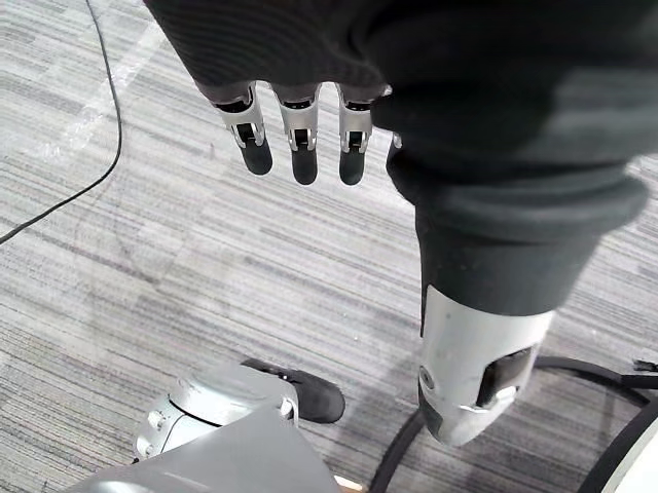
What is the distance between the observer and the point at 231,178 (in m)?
0.637

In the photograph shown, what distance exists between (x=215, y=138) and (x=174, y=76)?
0.199 m

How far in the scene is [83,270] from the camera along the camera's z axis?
555 mm

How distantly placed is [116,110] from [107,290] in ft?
1.307

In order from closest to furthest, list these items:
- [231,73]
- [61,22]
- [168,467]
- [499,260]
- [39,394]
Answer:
[499,260] → [231,73] → [168,467] → [39,394] → [61,22]

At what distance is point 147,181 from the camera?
0.619 m

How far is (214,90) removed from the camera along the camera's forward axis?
106 millimetres

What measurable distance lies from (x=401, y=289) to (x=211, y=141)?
502mm

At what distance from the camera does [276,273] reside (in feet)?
1.896

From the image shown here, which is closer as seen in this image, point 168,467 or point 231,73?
point 231,73

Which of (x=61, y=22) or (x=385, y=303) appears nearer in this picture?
(x=385, y=303)

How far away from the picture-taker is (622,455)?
23.7 centimetres

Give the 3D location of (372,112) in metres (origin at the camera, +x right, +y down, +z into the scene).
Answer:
(0.008, -0.032, 0.069)

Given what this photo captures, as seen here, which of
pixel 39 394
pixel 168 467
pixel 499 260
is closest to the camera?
pixel 499 260

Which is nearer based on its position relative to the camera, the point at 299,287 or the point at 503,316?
the point at 503,316

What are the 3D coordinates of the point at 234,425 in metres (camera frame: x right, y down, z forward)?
(-0.064, 0.107, 0.196)

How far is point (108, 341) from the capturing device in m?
0.520

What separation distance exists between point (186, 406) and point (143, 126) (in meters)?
0.652

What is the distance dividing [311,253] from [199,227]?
218 mm

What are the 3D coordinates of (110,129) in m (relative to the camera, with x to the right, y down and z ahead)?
(-0.474, -0.265, 0.651)

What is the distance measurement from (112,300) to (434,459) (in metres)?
0.601

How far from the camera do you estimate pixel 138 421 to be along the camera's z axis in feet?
1.594

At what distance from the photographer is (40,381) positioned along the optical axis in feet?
1.618
